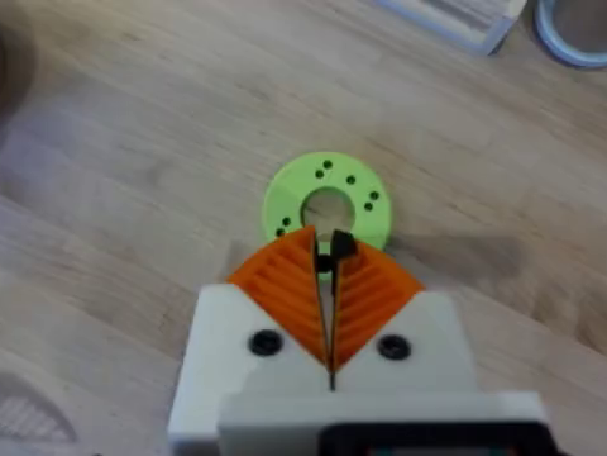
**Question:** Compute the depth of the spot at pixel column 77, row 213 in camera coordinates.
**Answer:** ~32.9 centimetres

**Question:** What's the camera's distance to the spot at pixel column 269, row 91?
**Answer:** ~33.7 centimetres

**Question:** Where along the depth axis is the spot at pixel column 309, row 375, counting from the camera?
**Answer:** ~13.1 centimetres

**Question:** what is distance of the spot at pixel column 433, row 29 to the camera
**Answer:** ~34.1 centimetres

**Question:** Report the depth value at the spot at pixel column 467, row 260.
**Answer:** ~32.6 centimetres

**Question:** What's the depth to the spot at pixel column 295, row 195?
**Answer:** ~31.0 centimetres

